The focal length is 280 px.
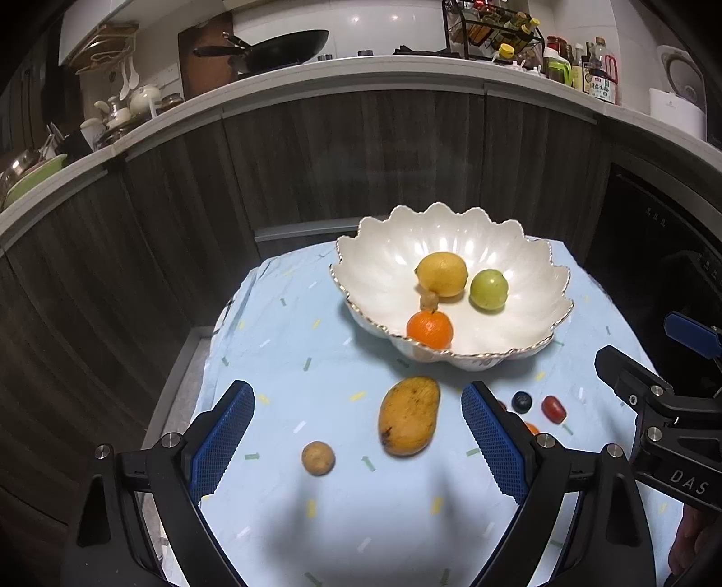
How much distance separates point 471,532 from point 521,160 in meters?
0.722

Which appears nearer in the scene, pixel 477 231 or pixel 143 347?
pixel 477 231

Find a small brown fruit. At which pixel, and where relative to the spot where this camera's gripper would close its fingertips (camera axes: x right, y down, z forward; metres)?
(318, 457), offset (-0.030, 0.082, 0.062)

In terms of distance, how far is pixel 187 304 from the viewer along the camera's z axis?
0.852 meters

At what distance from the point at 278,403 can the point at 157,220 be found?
724 millimetres

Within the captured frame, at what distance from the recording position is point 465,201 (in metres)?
0.615

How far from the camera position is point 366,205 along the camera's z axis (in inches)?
25.09

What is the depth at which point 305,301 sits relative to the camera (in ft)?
1.183

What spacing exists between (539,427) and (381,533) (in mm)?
170

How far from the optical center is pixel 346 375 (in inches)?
10.75

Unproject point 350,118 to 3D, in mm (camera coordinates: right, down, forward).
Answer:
(-14, -401, 494)

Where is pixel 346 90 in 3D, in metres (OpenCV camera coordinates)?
(-0.023, -0.450, 0.449)

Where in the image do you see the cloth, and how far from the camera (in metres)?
[280, 343], 0.309 metres

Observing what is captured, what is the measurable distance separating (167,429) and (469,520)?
37.04 inches

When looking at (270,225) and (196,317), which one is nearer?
(270,225)

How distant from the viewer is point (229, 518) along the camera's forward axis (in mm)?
163

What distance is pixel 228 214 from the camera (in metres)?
0.641

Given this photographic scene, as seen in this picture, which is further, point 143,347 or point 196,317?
point 196,317

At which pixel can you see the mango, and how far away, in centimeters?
[409,416], 20.0 centimeters

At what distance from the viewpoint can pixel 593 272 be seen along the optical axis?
0.621 m
